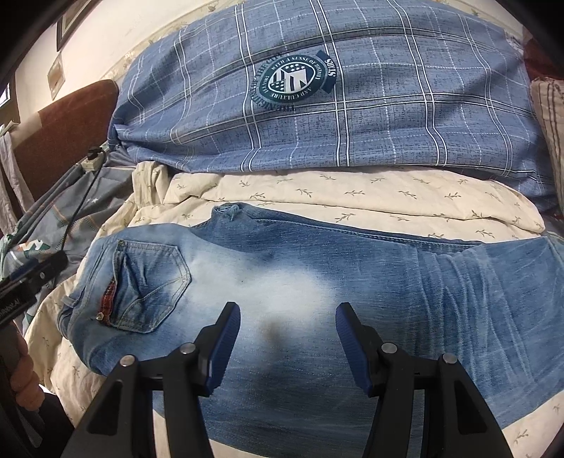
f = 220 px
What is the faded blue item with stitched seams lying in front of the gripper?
A pair of jeans
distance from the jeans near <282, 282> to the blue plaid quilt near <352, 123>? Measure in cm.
28.8 cm
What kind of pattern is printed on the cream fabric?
Small leafy sprigs
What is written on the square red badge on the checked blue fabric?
The badge on the checked fabric is not square and red; it is round and dark teal with white lettering.
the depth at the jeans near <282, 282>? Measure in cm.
18.7 cm
